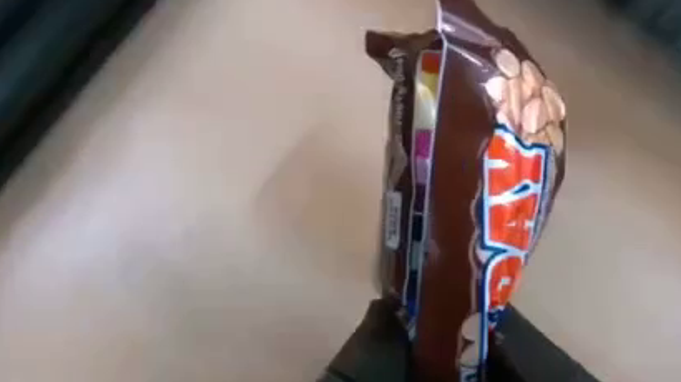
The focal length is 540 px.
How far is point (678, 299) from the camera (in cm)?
14.0
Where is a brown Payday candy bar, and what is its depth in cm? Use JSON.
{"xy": [475, 143], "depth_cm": 7.4}
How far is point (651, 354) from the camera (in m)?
0.138
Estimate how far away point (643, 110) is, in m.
0.142
